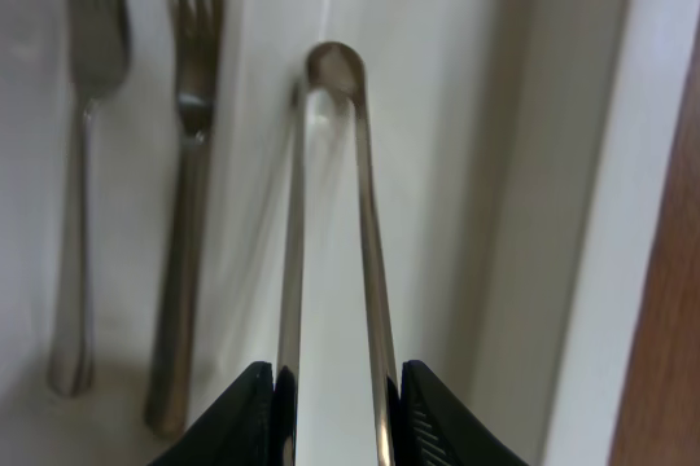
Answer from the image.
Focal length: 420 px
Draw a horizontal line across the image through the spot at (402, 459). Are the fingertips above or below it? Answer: above
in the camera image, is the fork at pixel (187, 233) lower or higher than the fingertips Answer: higher
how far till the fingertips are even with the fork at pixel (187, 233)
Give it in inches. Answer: 3.1
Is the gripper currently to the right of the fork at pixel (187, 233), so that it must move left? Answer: yes
